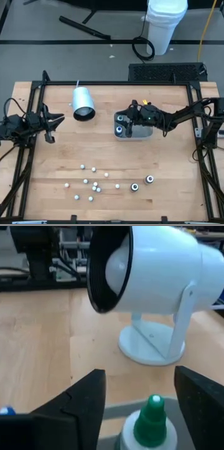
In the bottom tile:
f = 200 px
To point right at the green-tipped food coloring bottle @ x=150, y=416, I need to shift 0.2 inches to the right and 0.7 inches down.
